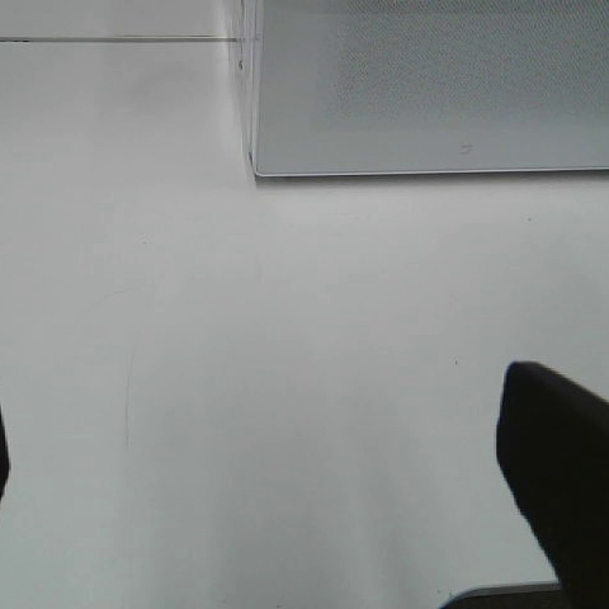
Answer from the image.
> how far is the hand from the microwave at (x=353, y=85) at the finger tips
39.6 cm
